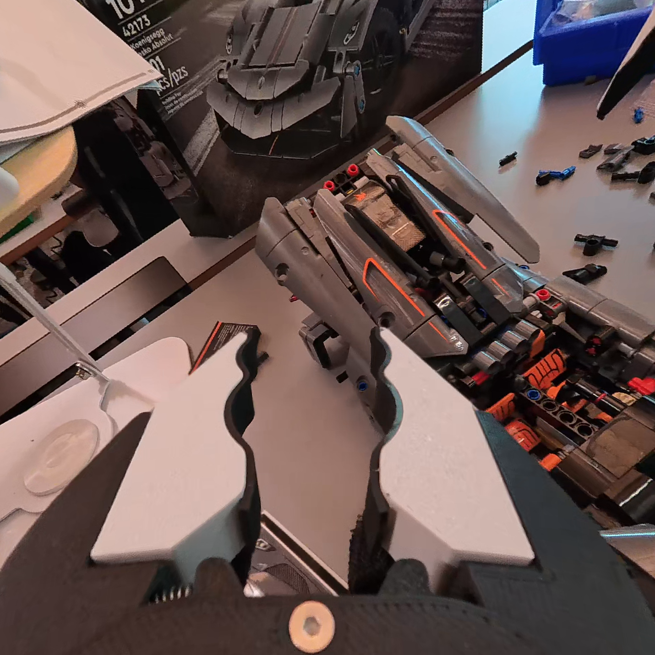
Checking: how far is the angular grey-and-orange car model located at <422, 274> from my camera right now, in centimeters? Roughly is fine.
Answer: Approx. 17 centimeters
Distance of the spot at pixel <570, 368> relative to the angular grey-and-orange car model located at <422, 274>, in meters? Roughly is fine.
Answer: Approx. 0.09 meters
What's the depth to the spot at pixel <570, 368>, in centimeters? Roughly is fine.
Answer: Approx. 19 centimeters
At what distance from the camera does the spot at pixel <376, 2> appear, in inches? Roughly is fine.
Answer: Approx. 16 inches
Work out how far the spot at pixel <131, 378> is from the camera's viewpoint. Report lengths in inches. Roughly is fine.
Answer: Approx. 12 inches
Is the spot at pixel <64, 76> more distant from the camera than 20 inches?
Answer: No
